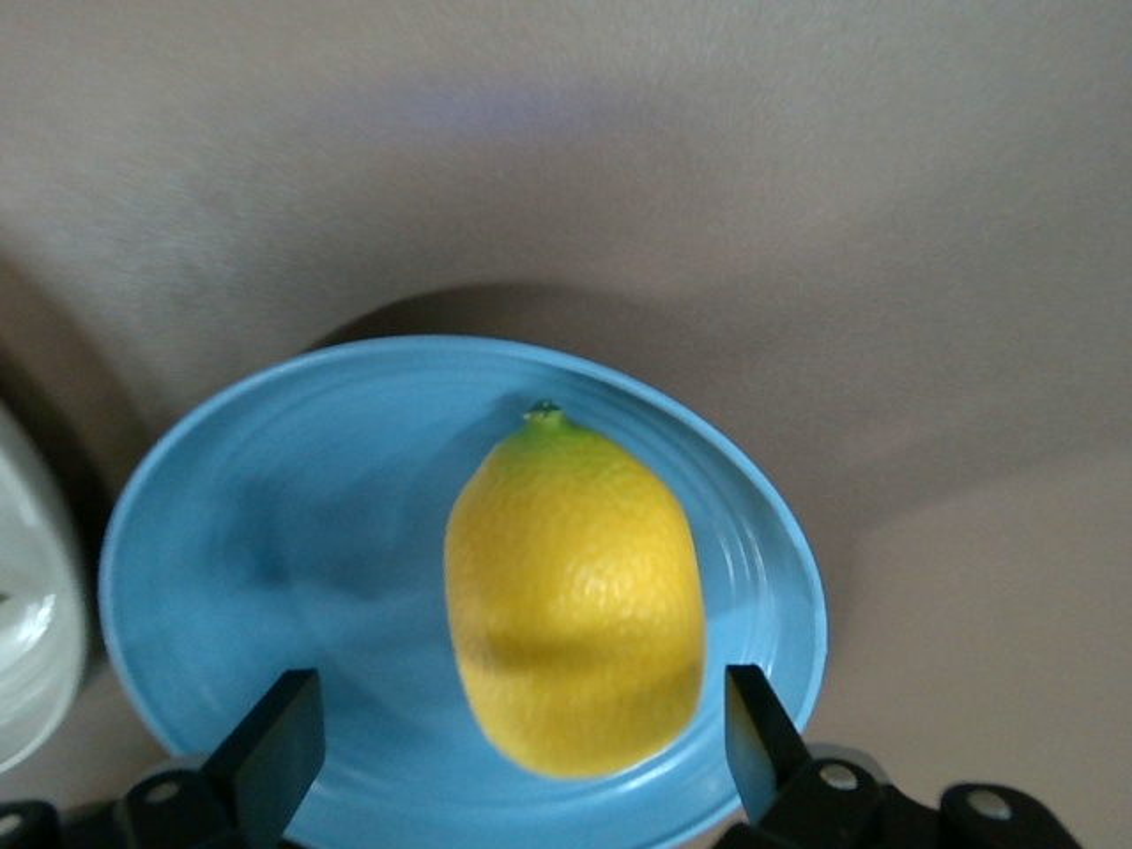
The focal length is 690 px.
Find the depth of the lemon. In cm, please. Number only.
14.2
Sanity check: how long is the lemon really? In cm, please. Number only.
8.5
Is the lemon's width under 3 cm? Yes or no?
no
